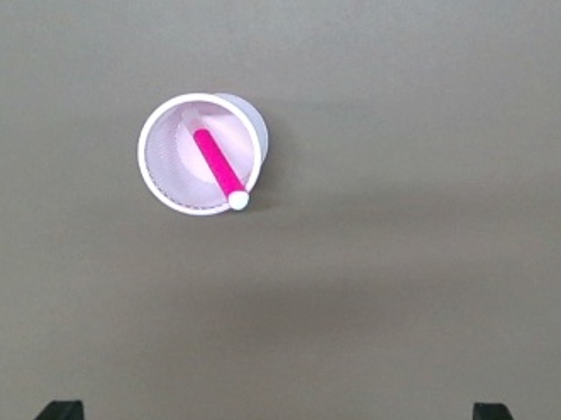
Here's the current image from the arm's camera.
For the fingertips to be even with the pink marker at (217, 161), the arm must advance 34.0 centimetres.
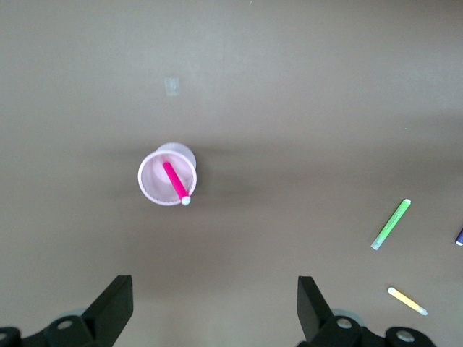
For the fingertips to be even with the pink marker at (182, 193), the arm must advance 28.0 centimetres.
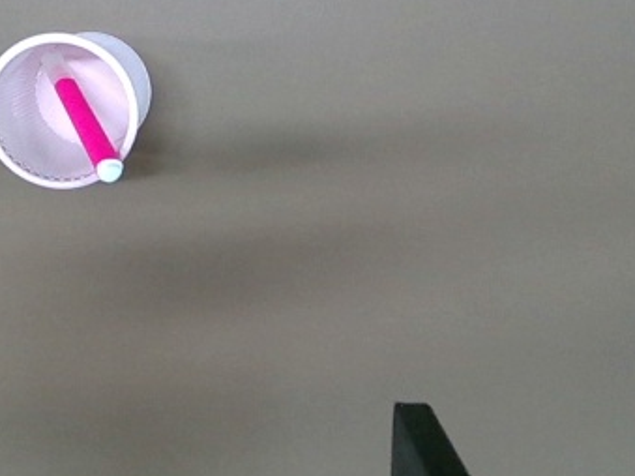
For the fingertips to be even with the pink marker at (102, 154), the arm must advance 25.0 centimetres.
